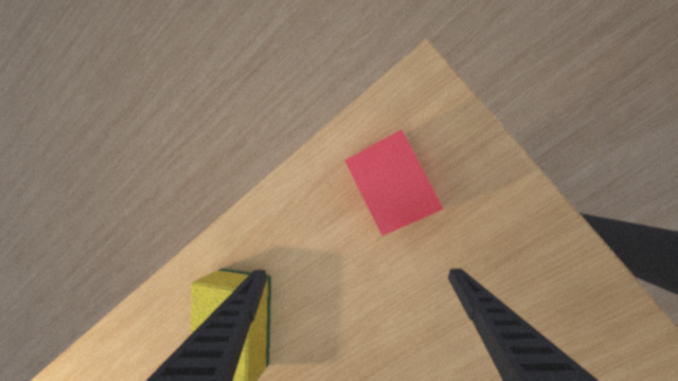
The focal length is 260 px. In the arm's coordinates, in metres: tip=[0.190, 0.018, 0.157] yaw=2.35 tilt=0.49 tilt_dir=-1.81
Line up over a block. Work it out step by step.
Block: pixel (393, 183)
Where the gripper would land: (380, 230)
Offset right in the image: about 0.012 m
Offset up in the image: about 0.040 m
Image right, in the arm's axes = (cos(yaw), sin(yaw)) = (cos(2.35), sin(2.35)) = (-0.703, 0.711)
Image up, in the arm's axes = (-sin(yaw), cos(yaw)) = (-0.711, -0.703)
Move = offset right * image right + offset up * image up = 0.012 * (-0.703, 0.711) + 0.040 * (-0.711, -0.703) = (-0.037, -0.020) m
New position = tip + move = (0.190, 0.018) + (-0.037, -0.020) = (0.153, -0.002) m
Length of the move = sqrt((-0.037)^2 + (-0.020)^2) = 0.042 m
Lined up before moving (within 0.02 m)? 0.042 >= 0.02, so no
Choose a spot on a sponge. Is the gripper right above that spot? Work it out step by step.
Sponge: pixel (260, 330)
Where the gripper would land: (380, 230)
Offset right in the image: about -0.105 m
Offset up in the image: about -0.092 m
Image right, in the arm's axes = (cos(yaw), sin(yaw)) = (cos(2.35), sin(2.35)) = (-0.703, 0.711)
Image up, in the arm's axes = (-sin(yaw), cos(yaw)) = (-0.711, -0.703)
Move = offset right * image right + offset up * image up = -0.105 * (-0.703, 0.711) + (-0.092) * (-0.711, -0.703) = (0.139, -0.010) m
New position = tip + move = (0.190, 0.018) + (0.139, -0.010) = (0.329, 0.008) m
Length of the move = sqrt(0.139^2 + (-0.010)^2) = 0.139 m
Lined up (within 0.02 m)? 0.139 >= 0.02, so no
